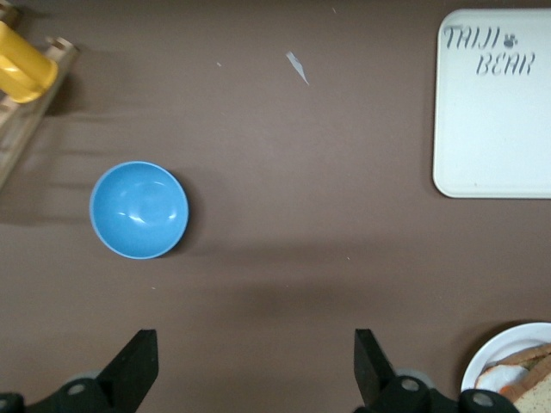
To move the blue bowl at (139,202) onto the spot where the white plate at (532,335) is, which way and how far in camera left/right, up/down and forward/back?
575 millimetres right, then 193 millimetres down, then 11 millimetres back
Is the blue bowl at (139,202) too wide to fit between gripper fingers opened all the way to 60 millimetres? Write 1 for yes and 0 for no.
1
